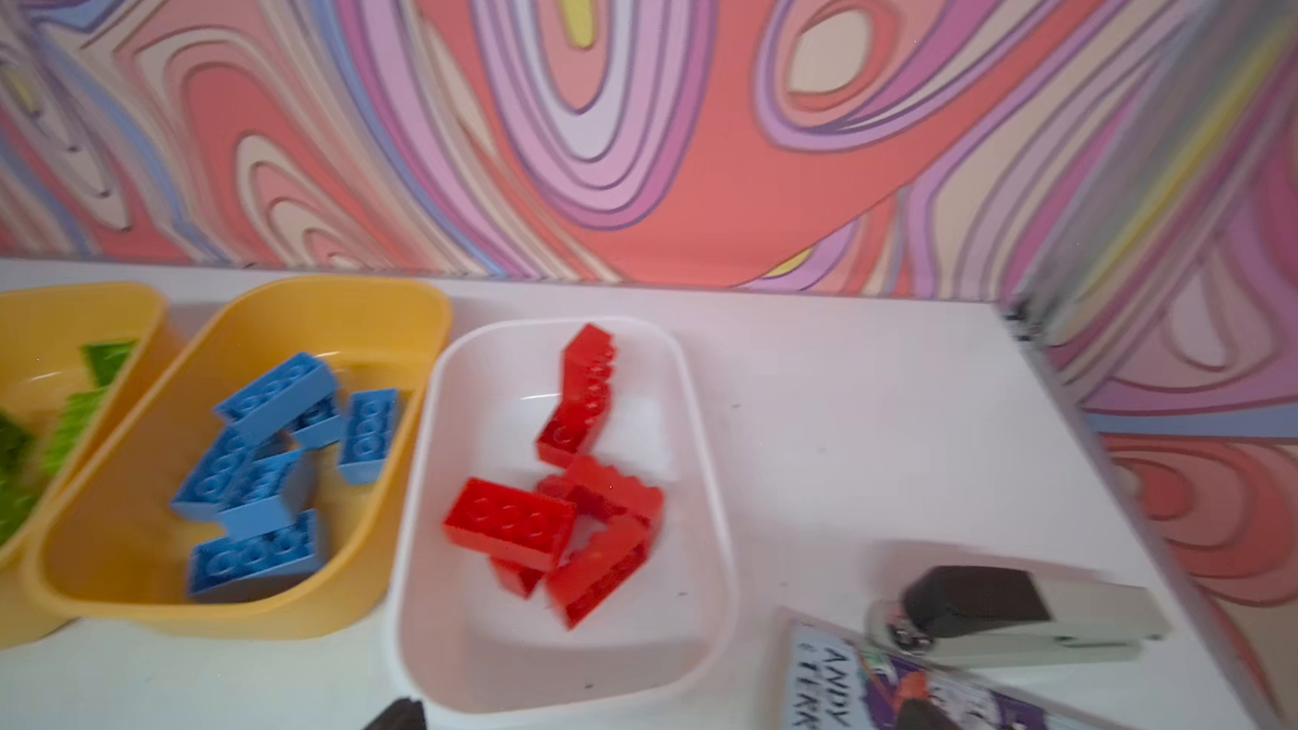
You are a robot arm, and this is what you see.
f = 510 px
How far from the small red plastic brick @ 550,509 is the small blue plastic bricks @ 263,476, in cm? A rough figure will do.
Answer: 19 cm.
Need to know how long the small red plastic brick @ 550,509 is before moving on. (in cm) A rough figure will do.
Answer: 7 cm.
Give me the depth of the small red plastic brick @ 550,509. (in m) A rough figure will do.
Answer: 0.28 m.
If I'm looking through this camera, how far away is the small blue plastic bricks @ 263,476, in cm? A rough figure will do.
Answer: 31 cm.
